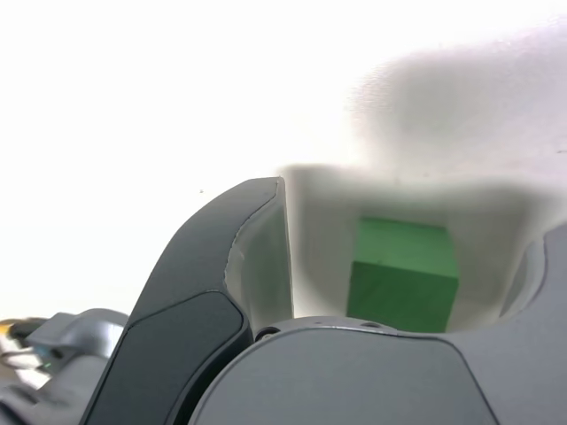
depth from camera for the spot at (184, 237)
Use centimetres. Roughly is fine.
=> 9cm
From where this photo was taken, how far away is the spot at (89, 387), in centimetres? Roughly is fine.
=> 23cm
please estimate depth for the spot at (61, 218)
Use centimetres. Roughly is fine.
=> 24cm
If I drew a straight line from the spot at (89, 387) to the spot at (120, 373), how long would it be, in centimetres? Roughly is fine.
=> 22cm
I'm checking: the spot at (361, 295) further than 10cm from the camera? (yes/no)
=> yes
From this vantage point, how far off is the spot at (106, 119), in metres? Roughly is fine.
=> 0.19m
